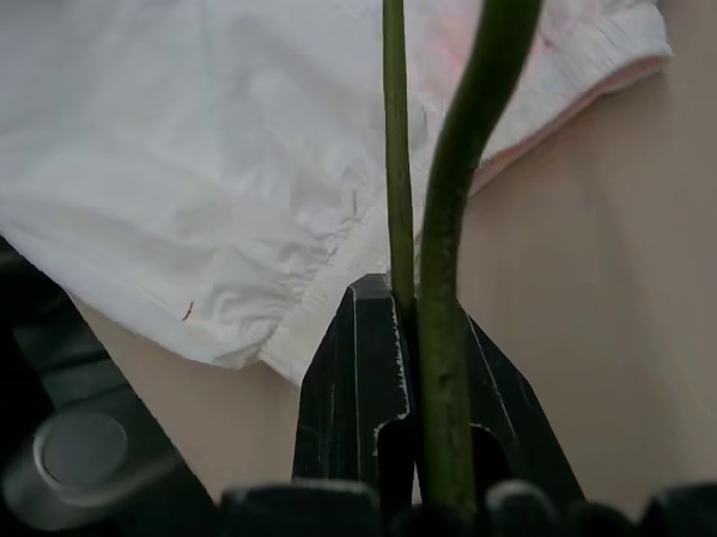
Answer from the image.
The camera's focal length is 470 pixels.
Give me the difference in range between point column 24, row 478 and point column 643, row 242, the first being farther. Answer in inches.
Roughly 5.2 inches

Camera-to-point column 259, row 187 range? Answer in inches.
Roughly 9.3 inches

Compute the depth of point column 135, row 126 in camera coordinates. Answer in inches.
Roughly 10.1 inches

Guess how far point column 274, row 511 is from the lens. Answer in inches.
Roughly 1.8 inches

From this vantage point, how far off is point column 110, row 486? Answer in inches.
Roughly 13.7 inches

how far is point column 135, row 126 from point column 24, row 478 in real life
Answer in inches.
Roughly 11.0 inches

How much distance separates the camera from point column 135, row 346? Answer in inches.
Roughly 9.3 inches

